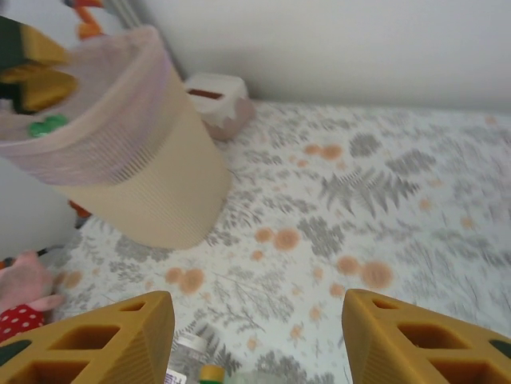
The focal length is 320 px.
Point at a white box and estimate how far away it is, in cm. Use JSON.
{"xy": [214, 100], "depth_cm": 69.5}
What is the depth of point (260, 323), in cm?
44.0
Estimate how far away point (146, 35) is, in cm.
46.8
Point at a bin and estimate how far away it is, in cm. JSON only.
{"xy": [144, 161], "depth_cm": 42.0}
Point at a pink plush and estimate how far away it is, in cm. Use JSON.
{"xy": [24, 288], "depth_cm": 57.2}
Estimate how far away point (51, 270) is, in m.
0.676
